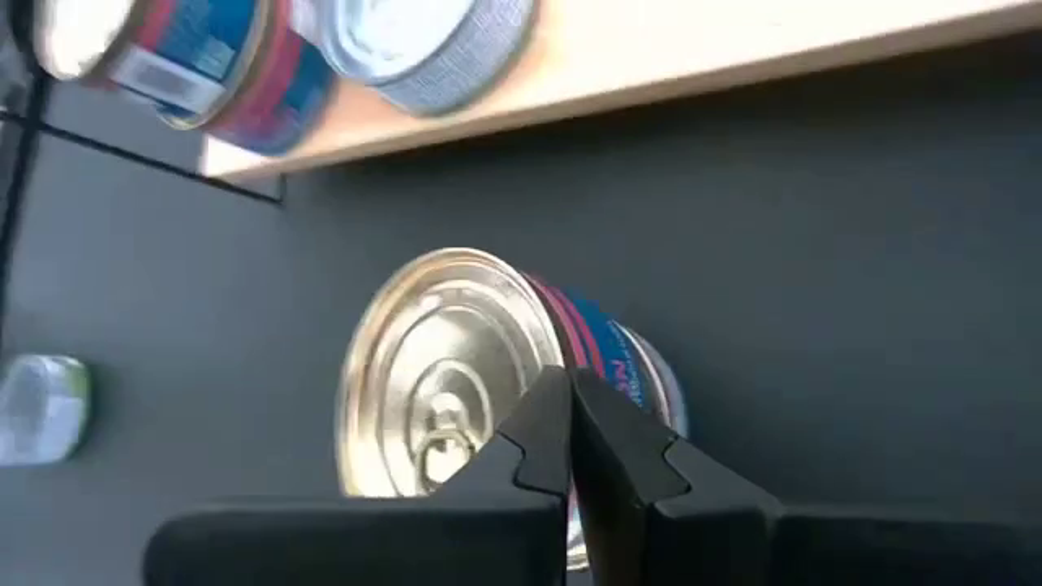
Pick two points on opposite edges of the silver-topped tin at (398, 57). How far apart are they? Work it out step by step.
Physical span ≈ 7.2 cm
Edge pixels: (328, 57), (512, 57)
Apparent span = 512 - 328 = 184 px
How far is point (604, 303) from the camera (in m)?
0.21
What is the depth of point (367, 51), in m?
0.20
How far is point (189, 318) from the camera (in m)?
0.37
